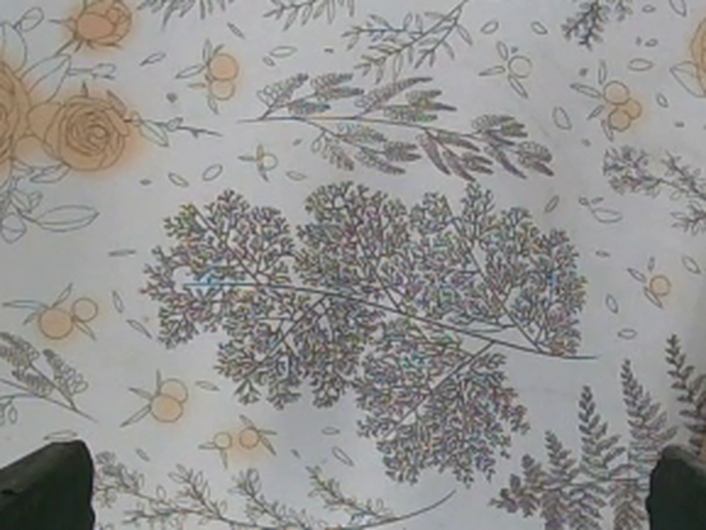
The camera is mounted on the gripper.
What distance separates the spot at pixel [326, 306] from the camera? Roughly 33.6 cm.
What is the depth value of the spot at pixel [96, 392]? Roughly 32.8 cm.
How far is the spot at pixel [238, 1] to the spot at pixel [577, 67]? Roughly 12.5 cm.
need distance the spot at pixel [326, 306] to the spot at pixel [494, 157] Roughly 8.1 cm.
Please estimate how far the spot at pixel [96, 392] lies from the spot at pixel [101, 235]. Roughly 5.4 cm.
